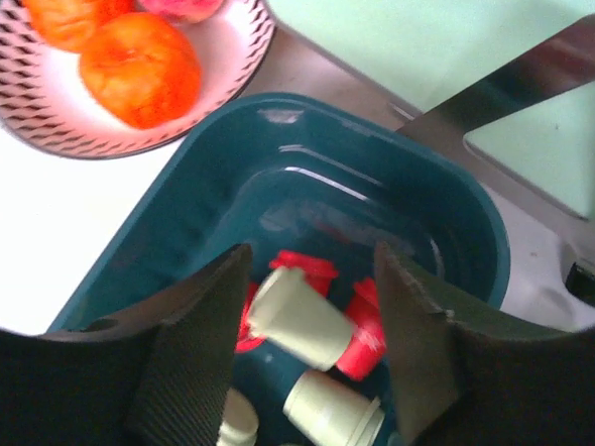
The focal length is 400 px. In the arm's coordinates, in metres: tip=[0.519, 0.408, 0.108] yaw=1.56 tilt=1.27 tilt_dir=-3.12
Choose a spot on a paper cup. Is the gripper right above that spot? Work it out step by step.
Paper cup: pixel (290, 314)
Going straight down, the gripper lands at: (312, 280)
Error right in the image ≈ -0.008 m
Error up in the image ≈ -0.017 m
Image right, in the arm's axes = (cos(yaw), sin(yaw)) = (cos(1.56), sin(1.56)) = (0.011, 1.000)
Image up, in the arm's axes = (-sin(yaw), cos(yaw)) = (-1.000, 0.011)
Move = error right * image right + error up * image up = -0.008 * (0.011, 1.000) + (-0.017) * (-1.000, 0.011) = (0.017, -0.008) m
Target = tip + move = (0.519, 0.408) + (0.017, -0.008) = (0.536, 0.400) m
Length of the move = sqrt(0.017^2 + (-0.008)^2) = 0.019 m
Lined up (within 0.02 m)? 0.019 < 0.02, so yes
